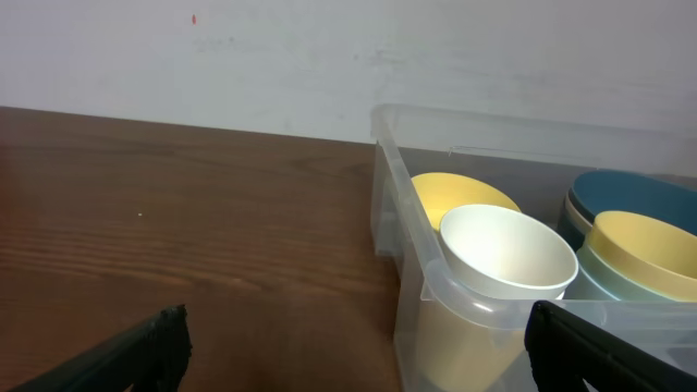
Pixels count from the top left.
### Is the gripper more to the left than the white cup @ <506, 256> is? (yes/no)
yes

### How far does the hand need to go straight ahead to be even with the white cup @ <506, 256>? A rough figure will do. Say it as you would aloud.
twelve centimetres

